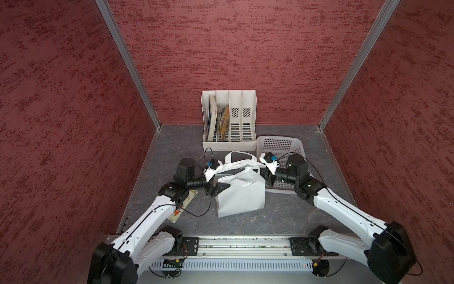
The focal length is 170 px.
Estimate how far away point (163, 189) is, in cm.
57.5
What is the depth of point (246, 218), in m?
0.836
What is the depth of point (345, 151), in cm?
101.2
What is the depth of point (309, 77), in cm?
98.6
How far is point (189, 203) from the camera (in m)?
0.873
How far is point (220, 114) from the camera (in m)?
0.970
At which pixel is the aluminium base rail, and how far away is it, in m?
(211, 248), 0.764 m
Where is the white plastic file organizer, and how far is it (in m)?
(229, 117), 1.048 m
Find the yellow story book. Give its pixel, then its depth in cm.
(223, 113), 96.9 cm
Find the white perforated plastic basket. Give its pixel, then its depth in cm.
(281, 147), 105.8 cm
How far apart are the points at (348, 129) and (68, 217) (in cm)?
134.6
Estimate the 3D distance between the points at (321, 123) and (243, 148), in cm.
62.6
